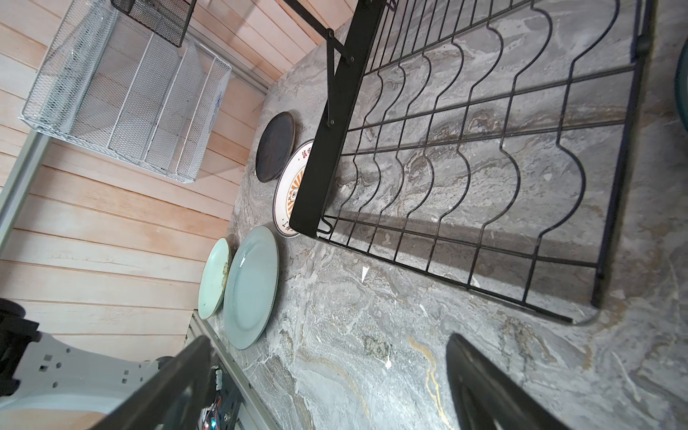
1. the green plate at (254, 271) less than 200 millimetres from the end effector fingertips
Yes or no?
no
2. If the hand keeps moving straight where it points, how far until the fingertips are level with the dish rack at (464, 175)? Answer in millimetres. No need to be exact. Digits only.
168
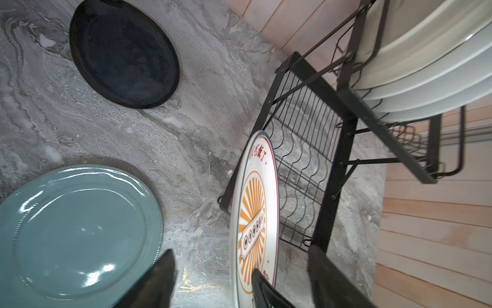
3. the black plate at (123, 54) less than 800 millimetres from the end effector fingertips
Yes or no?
yes
